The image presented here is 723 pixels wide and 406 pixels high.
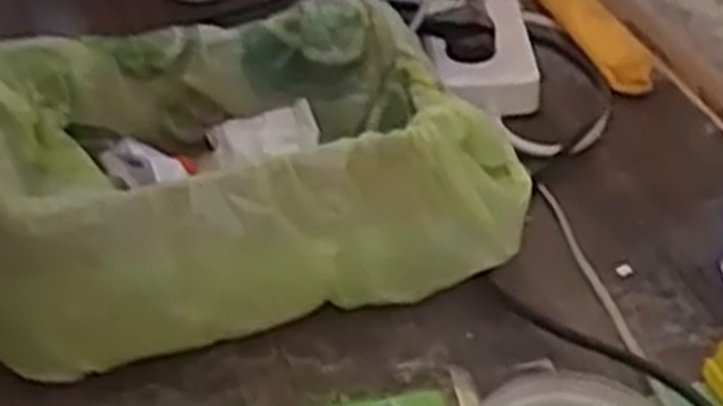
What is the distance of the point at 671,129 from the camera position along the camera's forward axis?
0.809 m

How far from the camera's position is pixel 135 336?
0.611 m

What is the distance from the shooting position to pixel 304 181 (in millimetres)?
624

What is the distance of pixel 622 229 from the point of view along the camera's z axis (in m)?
0.728

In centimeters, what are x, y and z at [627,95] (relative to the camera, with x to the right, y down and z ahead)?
(19.1, -7.7, 85.1)

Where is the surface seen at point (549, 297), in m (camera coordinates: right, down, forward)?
(0.109, 0.055, 0.687)

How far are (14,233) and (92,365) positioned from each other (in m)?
0.080

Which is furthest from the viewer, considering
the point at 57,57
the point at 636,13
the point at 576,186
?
the point at 576,186

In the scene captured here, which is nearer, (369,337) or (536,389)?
(536,389)

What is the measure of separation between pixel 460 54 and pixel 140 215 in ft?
1.026

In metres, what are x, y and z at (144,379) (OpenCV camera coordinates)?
(-0.116, 0.094, 0.638)

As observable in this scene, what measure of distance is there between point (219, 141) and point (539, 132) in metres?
0.243

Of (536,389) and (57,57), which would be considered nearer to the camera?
(536,389)

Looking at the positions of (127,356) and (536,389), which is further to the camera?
(127,356)

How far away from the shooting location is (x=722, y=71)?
193 mm

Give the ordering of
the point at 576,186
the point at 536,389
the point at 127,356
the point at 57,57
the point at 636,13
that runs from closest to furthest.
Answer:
the point at 636,13 → the point at 536,389 → the point at 127,356 → the point at 57,57 → the point at 576,186

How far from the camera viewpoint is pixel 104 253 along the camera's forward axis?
60.3cm

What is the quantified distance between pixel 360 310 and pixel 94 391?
0.501 feet

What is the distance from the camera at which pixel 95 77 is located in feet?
2.296

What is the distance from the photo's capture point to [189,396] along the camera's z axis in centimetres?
63.0

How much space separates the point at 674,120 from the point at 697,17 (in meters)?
0.631

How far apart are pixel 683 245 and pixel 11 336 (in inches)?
15.41

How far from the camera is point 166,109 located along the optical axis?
0.734 m
